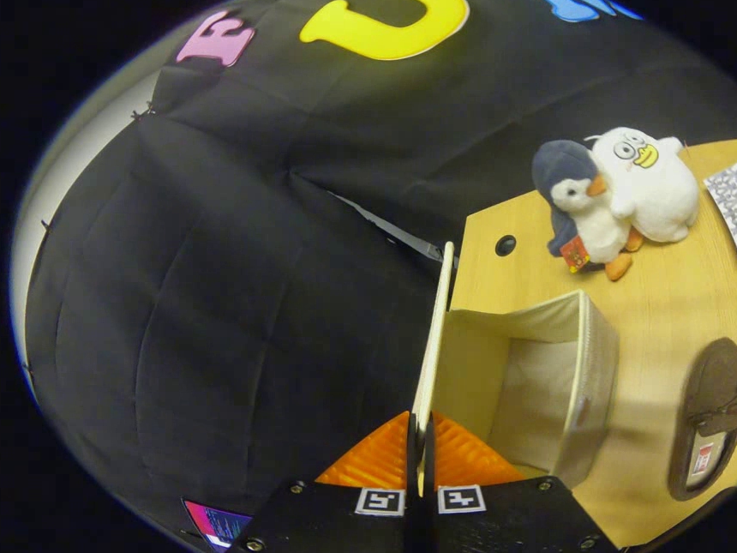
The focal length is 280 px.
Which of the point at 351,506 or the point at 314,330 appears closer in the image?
the point at 351,506

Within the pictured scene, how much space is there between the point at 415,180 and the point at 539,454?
79.6cm

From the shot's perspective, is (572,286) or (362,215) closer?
(572,286)

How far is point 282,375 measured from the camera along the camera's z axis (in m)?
0.779

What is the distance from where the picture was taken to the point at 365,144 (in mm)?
690

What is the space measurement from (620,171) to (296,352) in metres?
0.901

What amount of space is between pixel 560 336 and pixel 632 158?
12.19 inches

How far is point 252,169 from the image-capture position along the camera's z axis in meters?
0.825

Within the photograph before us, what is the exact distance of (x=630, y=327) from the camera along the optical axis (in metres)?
0.256

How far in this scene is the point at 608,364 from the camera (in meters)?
0.223

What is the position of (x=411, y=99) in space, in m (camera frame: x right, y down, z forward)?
(0.072, -0.463, 0.515)

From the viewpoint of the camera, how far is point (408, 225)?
0.979 meters

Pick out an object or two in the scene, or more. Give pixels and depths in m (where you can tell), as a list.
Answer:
- wooden table (678,279)
- penguin (579,207): 0.263 m
- white duck (648,186)
- storage box (549,383): 0.331 m

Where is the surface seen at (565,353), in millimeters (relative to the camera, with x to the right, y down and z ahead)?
(293, 131, 333)

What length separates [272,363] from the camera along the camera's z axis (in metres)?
0.775

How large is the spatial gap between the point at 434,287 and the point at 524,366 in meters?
0.663

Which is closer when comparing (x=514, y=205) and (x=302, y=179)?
(x=514, y=205)

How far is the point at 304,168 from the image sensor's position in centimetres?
85.1
